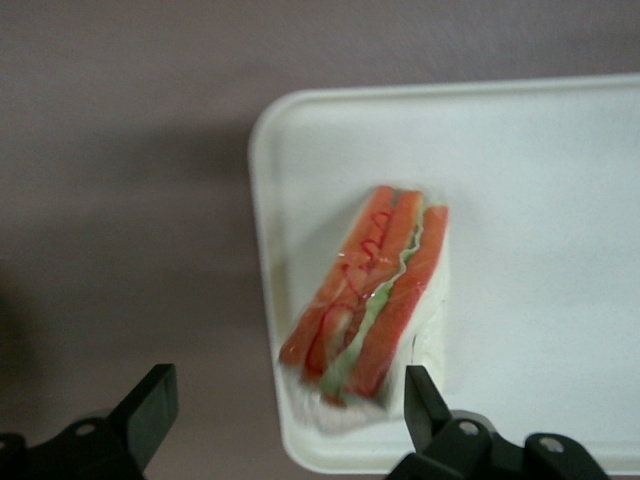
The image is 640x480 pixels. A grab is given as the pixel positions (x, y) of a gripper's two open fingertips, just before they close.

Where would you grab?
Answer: [[291, 296], [409, 377]]

